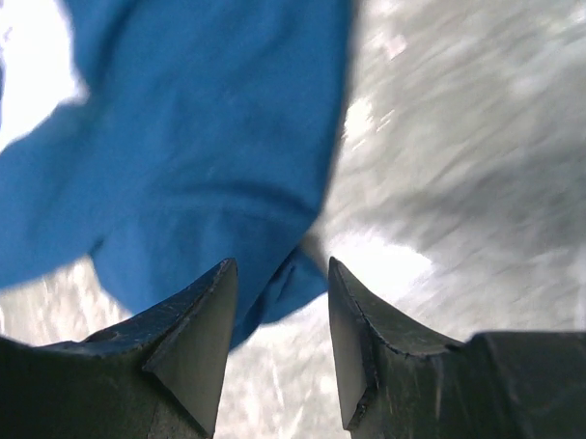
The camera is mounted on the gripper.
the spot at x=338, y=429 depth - 22.9 centimetres
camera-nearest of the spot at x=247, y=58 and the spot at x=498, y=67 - The spot at x=498, y=67
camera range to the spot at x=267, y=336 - 23.4 centimetres
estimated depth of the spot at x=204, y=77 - 20.1 centimetres
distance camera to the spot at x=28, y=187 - 27.6 centimetres
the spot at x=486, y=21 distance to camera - 14.2 centimetres
